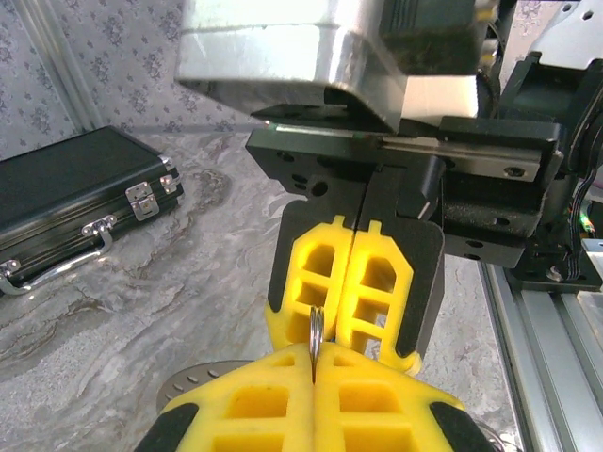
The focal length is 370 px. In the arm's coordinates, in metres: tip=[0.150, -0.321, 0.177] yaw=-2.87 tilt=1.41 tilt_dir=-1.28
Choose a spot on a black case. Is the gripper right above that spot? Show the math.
Black case: at (76, 201)
Where the gripper would land: below the image
Error right in the image ≈ -0.244 m
Error up in the image ≈ 0.257 m
Image right, in the arm's axes = (cos(yaw), sin(yaw)) = (cos(-2.87), sin(-2.87)) = (-0.963, -0.268)
Image up, in the arm's axes = (-sin(yaw), cos(yaw)) = (0.268, -0.963)
Move = error right * image right + error up * image up = -0.244 * (-0.963, -0.268) + 0.257 * (0.268, -0.963) = (0.304, -0.182) m
New position = tip + move = (0.150, -0.321) + (0.304, -0.182) = (0.454, -0.503) m
Length of the move = sqrt(0.304^2 + (-0.182)^2) = 0.354 m
Lined up (within 0.02 m)? 0.354 >= 0.02, so no
